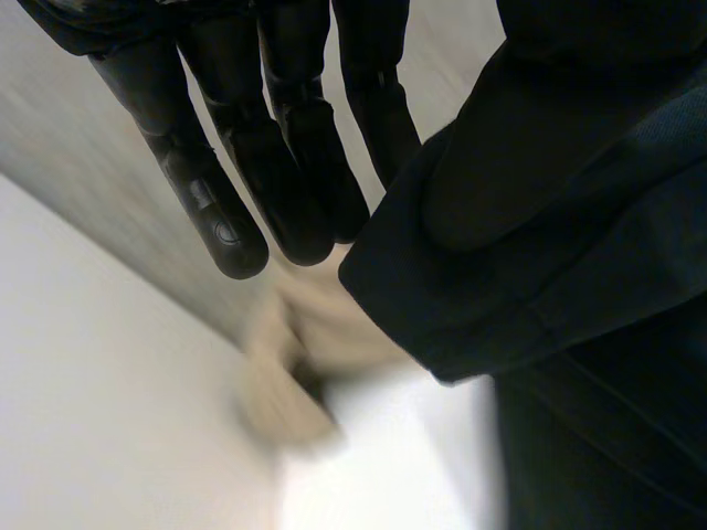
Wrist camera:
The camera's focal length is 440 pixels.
Query: Where along the depth axis is the beige cloth at <297, 364>, counting from the camera? Round it.
Result: about 49 centimeters
Query: I want to know how far the point at <33, 515> is from the camera. Round it.
Result: about 32 centimeters
Query: Tell me the distance from the viewpoint to the point at <386, 374>. Round it.
Result: about 48 centimeters
Query: i need the depth for the point at <251, 327>
Round it.
Result: about 74 centimeters
Query: Measured from the camera, is the point at <17, 480> farther than the point at <194, 268>? Return a boolean.
Result: false
Query: i need the depth for the point at <460, 476>
Round it.
Result: about 31 centimeters
